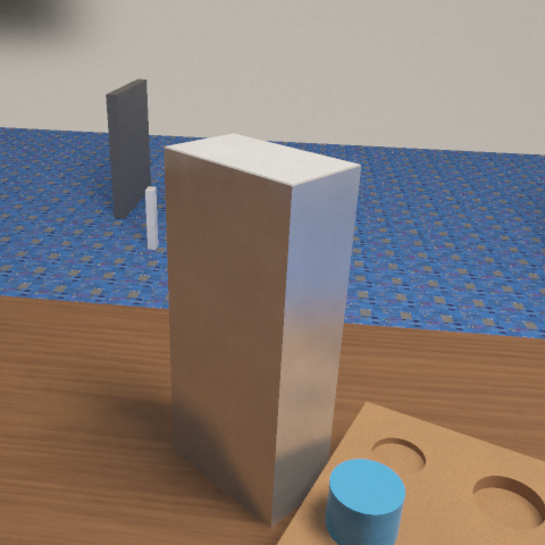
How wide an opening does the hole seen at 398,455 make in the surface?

about 3.7 centimetres

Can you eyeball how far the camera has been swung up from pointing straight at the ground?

about 65 degrees

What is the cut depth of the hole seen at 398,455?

about 0.5 centimetres

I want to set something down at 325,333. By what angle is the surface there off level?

about 90 degrees

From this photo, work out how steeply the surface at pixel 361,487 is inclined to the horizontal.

about 0 degrees

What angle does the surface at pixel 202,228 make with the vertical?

about 0 degrees

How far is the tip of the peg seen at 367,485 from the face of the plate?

about 3.2 centimetres

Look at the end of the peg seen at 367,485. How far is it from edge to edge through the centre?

about 4.4 centimetres

